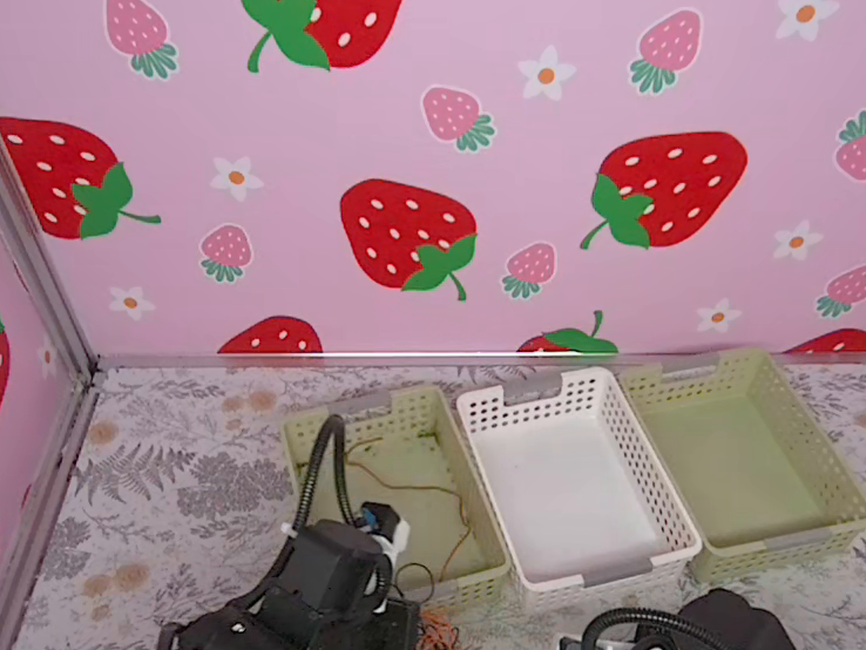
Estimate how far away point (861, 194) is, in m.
1.068
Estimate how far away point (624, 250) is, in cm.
113.0
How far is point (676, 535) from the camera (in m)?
0.995
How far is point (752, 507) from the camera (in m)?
1.069
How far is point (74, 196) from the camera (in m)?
1.063
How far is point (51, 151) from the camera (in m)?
1.013
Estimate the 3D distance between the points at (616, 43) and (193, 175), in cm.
52.1
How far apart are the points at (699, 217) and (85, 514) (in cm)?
86.4
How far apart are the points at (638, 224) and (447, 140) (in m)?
0.274
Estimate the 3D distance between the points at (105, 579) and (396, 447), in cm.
38.9
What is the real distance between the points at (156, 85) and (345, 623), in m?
0.654
